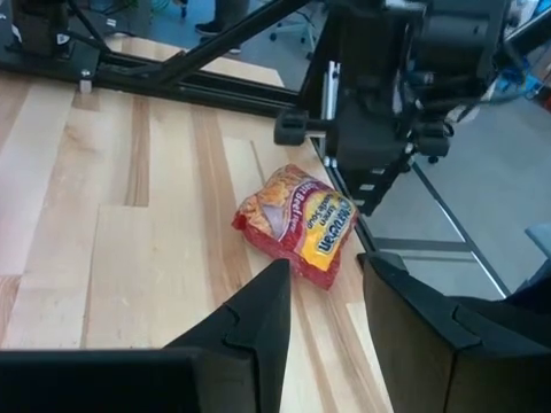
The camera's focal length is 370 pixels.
| dist pixel (512, 122) to pixel (549, 76) (cm) | 111.0 |
| dist pixel (498, 330) to pixel (445, 375) (cm) | 1.2 |
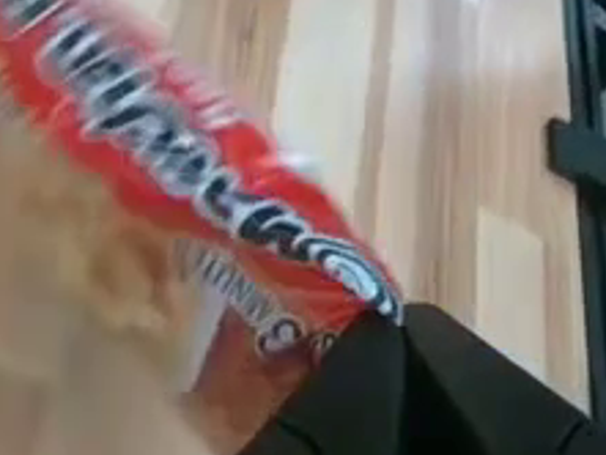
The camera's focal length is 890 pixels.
| dist pixel (297, 426) to pixel (508, 111) (cm) | 30.5 |
| dist pixel (292, 267) to pixel (368, 302) (cm) | 1.1 |
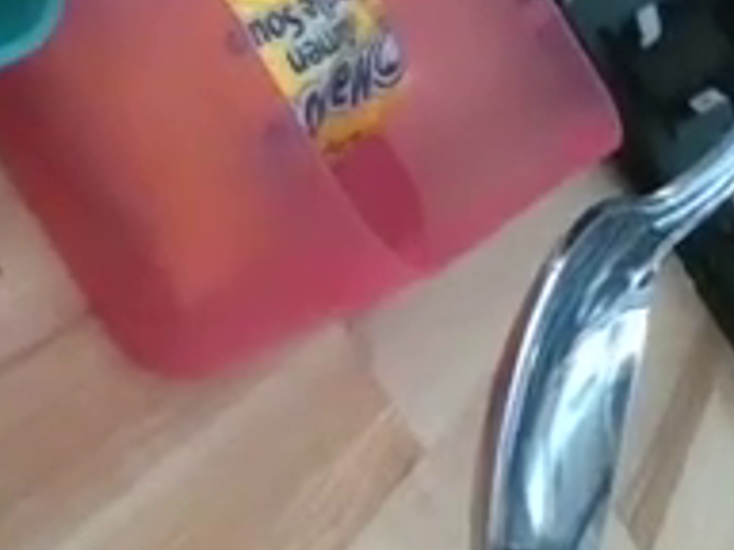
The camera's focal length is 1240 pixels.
| dist pixel (590, 124) to pixel (518, 276) (cm) | 8.9 |
| dist pixel (307, 307) to pixel (388, 223) (cm) | 14.7 |
